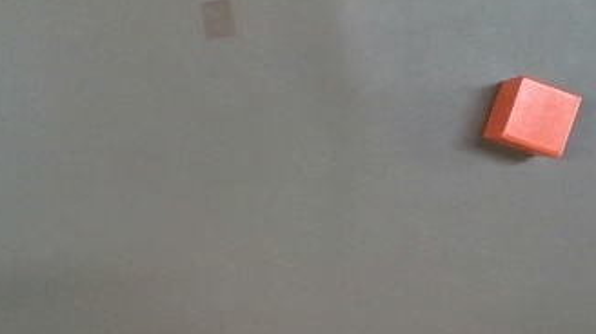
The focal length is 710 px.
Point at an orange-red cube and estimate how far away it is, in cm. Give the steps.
Pixel: (535, 115)
Opposite edges: (495, 104), (571, 130)
Size in the image = √((571 − 495)² + (130 − 104)²) = 80 px
True size ≈ 5.9 cm
Depth = focal length × true size ÷ size in the image = 710 × 5.9 ÷ 80 = 52.4 cm
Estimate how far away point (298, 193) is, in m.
0.57
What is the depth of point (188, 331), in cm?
58.0
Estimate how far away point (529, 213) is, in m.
0.58
